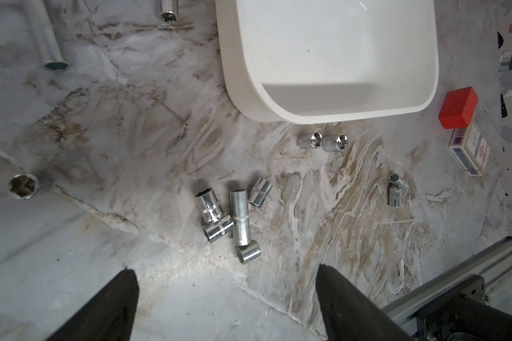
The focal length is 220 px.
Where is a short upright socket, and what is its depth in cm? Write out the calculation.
Location: (22, 185)
Opposite edges: (23, 174), (23, 199)
Size in the image = 199 - 174 = 25 px
True size ≈ 1.4 cm
Depth = focal length * true size / size in the image = 220 * 1.4 / 25 = 12.3 cm
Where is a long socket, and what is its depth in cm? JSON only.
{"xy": [41, 27], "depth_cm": 14.6}
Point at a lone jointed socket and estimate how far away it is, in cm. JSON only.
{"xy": [395, 190], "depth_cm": 29.5}
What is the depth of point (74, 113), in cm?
16.0
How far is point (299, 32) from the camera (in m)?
0.24
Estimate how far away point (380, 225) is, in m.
0.30
